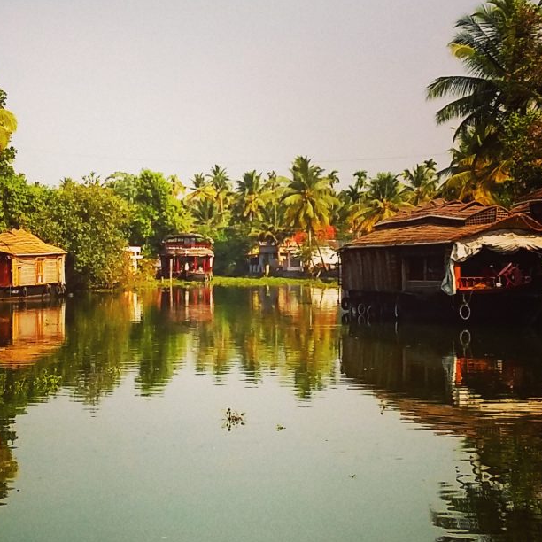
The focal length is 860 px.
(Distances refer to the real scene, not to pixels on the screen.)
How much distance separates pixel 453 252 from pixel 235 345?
27.0 feet

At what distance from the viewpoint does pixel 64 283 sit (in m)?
49.0

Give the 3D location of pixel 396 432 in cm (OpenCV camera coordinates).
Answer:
(160, 207, 1125)

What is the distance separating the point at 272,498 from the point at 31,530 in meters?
2.30

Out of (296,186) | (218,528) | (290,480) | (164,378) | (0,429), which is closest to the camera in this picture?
(218,528)

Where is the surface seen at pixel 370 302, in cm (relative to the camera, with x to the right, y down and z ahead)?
(379, 119, 3326)

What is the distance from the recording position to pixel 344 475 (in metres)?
9.15

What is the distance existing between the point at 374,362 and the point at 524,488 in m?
10.2

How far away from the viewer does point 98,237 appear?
5297 centimetres

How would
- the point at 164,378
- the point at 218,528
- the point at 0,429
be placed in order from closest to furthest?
1. the point at 218,528
2. the point at 0,429
3. the point at 164,378

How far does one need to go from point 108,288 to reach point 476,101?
103 ft

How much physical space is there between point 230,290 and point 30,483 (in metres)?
53.6

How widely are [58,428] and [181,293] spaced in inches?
1745

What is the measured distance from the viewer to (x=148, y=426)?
11534mm

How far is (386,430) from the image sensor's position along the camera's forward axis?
37.3ft

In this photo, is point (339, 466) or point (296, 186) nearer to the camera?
point (339, 466)

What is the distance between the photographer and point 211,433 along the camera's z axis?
1114cm

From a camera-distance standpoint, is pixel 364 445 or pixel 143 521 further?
pixel 364 445

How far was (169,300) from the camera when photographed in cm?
4677

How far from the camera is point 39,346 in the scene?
2110cm

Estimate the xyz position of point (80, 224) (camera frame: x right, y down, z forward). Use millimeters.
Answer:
(-11466, -2786, 51013)

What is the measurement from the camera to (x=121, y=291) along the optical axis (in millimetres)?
57559

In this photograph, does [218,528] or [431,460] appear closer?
[218,528]
